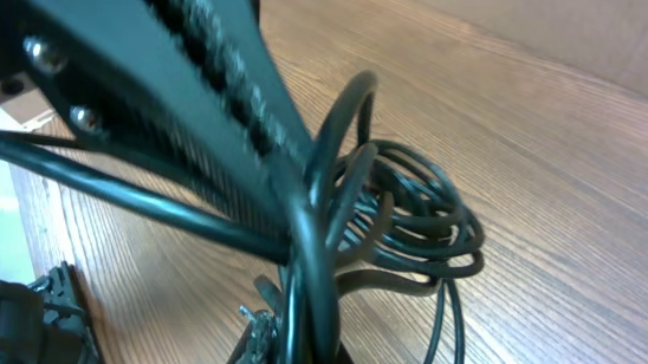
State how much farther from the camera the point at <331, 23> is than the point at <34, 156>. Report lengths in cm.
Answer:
66.7
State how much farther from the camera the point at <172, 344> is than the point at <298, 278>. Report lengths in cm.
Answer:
38.3
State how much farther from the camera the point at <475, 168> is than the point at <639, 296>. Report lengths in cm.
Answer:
11.8
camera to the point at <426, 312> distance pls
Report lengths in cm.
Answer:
41.7
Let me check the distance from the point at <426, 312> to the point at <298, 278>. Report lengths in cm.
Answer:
38.8
